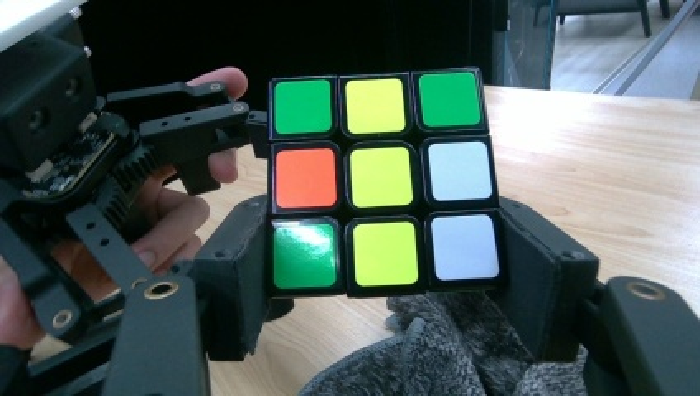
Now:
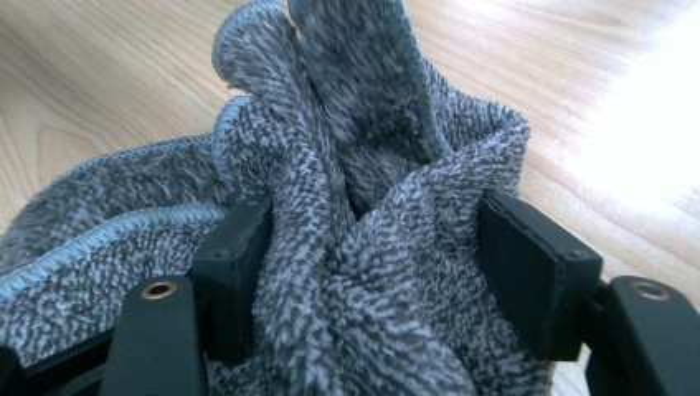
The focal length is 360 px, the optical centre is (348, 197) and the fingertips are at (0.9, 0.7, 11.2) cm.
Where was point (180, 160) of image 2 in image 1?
[368, 367]
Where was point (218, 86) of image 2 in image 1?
[374, 308]
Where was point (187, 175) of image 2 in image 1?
[374, 377]
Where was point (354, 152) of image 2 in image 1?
[487, 361]
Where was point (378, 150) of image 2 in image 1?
[500, 358]
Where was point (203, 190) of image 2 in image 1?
[385, 385]
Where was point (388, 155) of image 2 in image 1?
[507, 360]
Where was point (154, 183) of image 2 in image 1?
[361, 389]
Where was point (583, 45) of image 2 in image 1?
[623, 254]
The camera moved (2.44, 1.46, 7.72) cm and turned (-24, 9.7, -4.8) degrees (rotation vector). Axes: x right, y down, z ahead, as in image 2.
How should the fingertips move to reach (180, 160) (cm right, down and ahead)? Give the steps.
In image 1: (368, 367)
Lens distortion: small
With the camera's turn undone = (368, 367) rotated by (24, -9.7, 4.8) degrees = (300, 204)
Shift in x = 300 - 180 = 120 px
Pixels from centre = 300 - 348 = -48 px
Depth = (focal length · move right - pixels from centre · move ahead) / shift = (360 · 2.44 - (-48) · 7.72) / 120 = (878.4 - (-370.56)) / 120 = 1248.96 / 120 = 10.4 cm
Right of the camera = (x - centre x) · depth / focal length = (180 - 348) · 10.4 / 360 = -4.9 cm
Down from the camera = (y - centre y) · depth / focal length = (160 - 197) · 10.4 / 360 = -1.1 cm
Offset = (right, down, depth) - fingertips = (-4.9, -1.1, 10.4) - (0.9, 0.7, 11.2) = (-5.8, -1.8, -0.8) cm
Between the fingers? no
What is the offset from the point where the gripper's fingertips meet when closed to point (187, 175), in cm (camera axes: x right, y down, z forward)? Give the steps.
In image 1: (374, 377)
Lens distortion: small
With the camera's turn undone = (374, 377) rotated by (24, -9.7, 4.8) degrees = (305, 212)
Shift in x = 305 - 187 = 118 px
Pixels from centre = 305 - 348 = -43 px
Depth = (focal length · move right - pixels from centre · move ahead) / shift = (360 · 2.44 - (-43) · 7.72) / 118 = (878.4 - (-331.96)) / 118 = 1210.36 / 118 = 10.3 cm
Right of the camera = (x - centre x) · depth / focal length = (187 - 348) · 10.3 / 360 = -4.6 cm
Down from the camera = (y - centre y) · depth / focal length = (175 - 197) · 10.3 / 360 = -0.6 cm
Offset = (right, down, depth) - fingertips = (-4.6, -0.6, 10.3) - (0.9, 0.7, 11.2) = (-5.5, -1.3, -0.9) cm
Between the fingers? no
